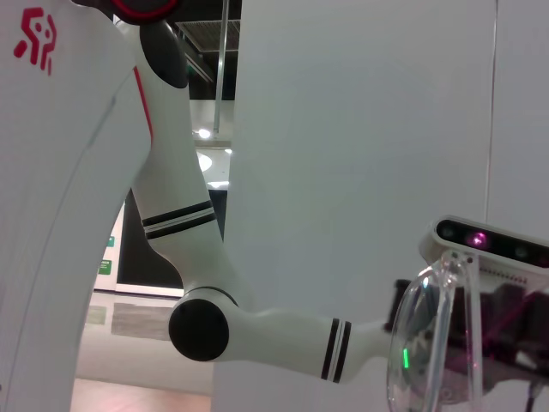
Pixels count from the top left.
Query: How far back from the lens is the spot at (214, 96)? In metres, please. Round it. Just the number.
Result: 5.08
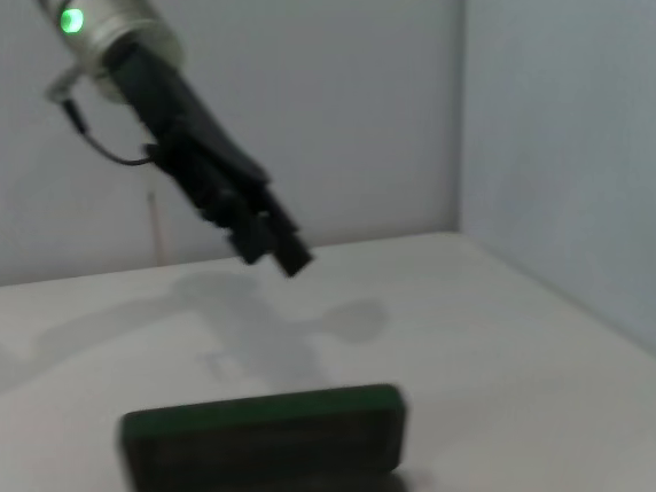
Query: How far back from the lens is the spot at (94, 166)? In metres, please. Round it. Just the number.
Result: 0.77
